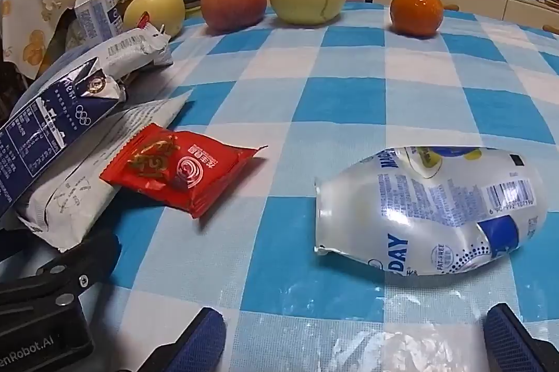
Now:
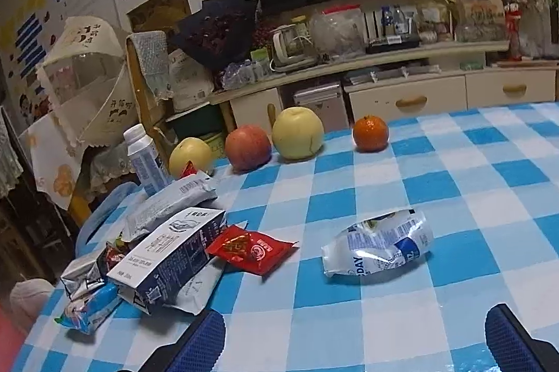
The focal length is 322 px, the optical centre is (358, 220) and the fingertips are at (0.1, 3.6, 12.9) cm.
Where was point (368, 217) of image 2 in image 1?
[416, 139]
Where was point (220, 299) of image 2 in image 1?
[118, 258]
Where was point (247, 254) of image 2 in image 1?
[170, 175]
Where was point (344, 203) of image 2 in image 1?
[364, 100]
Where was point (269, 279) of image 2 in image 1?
[210, 225]
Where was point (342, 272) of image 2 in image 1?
[354, 257]
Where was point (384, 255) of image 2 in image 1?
[453, 242]
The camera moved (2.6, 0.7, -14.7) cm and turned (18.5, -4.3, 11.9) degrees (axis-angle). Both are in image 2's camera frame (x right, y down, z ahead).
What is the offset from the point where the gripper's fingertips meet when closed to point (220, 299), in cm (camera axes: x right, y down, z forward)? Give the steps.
In image 1: (118, 258)
Lens distortion: noticeable, but triangulation still works here
Corrected for the turn = (118, 258) rotated by (-18.5, 4.3, -11.9) degrees = (152, 418)
Disparity in y = 418 - 299 = 119 px
Pixels from centre = 418 - 220 = 198 px
Depth = (focal length · move down - pixels from centre · move ahead) / disparity = (322 · 0.7 - 198 · (-14.7)) / 119 = (225.4 - (-2910.6)) / 119 = 3136 / 119 = 26.4 cm
Right of the camera ≈ -12.4 cm
Down from the camera ≈ 7.1 cm
From the fingertips = (right, down, depth) - fingertips = (-12.4, 7.1, 26.4) - (0.1, 3.6, 12.9) = (-12.5, 3.5, 13.5) cm
Would the fingertips close on that exact spot? no
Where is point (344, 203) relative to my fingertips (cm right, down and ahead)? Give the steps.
In image 1: (364, 100)
Lens distortion: small
Corrected for the turn = (364, 100) rotated by (-18.5, 4.3, -11.9) degrees = (374, 207)
Disparity in x = 374 - 344 = 30 px
Pixels from centre = 374 - 358 = 16 px
Depth = (focal length · move right - pixels from centre · move ahead) / disparity = (322 · 2.6 - 16 · (-14.7)) / 30 = (837.2 - (-235.2)) / 30 = 1072.4 / 30 = 35.7 cm
Right of the camera = (x - centre x) · depth / focal length = (344 - 358) · 35.7 / 322 = -1.6 cm
Down from the camera = (y - centre y) · depth / focal length = (203 - 220) · 35.7 / 322 = -1.9 cm
From the fingertips = (right, down, depth) - fingertips = (-1.6, -1.9, 35.7) - (0.1, 3.6, 12.9) = (-1.7, -5.5, 22.8) cm
Would the fingertips close on that exact spot? no
